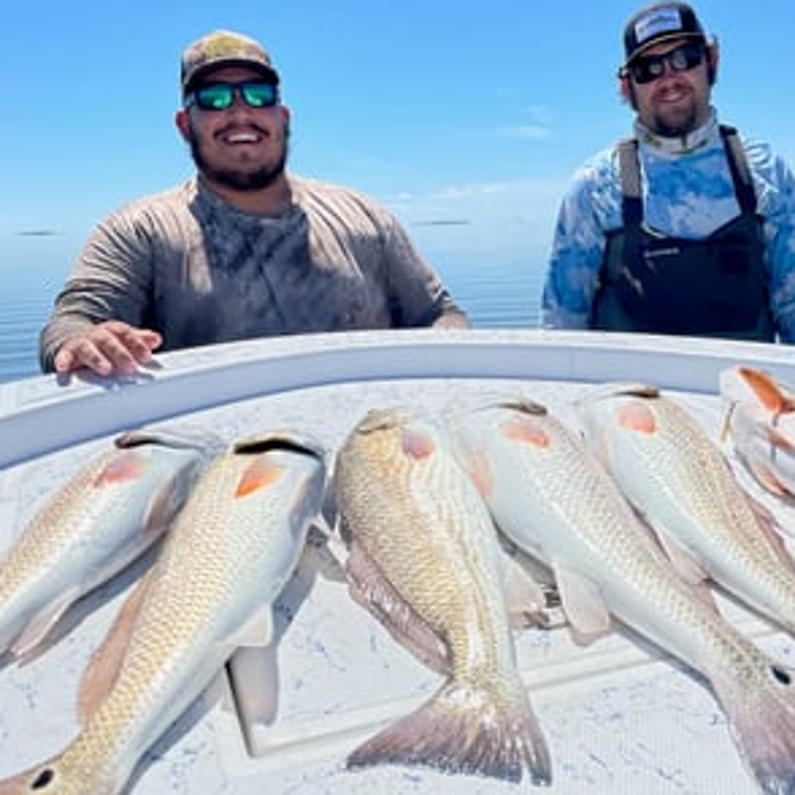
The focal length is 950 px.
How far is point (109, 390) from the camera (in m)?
1.208
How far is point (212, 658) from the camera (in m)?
0.802
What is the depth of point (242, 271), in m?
1.768
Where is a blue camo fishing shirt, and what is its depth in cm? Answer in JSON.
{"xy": [688, 214], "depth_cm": 190.8}
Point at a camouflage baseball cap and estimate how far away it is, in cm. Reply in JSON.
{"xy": [225, 55], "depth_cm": 182.6}
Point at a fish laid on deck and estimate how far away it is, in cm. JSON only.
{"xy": [658, 596], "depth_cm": 83.8}
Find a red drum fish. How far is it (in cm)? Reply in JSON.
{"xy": [753, 547], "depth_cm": 89.2}
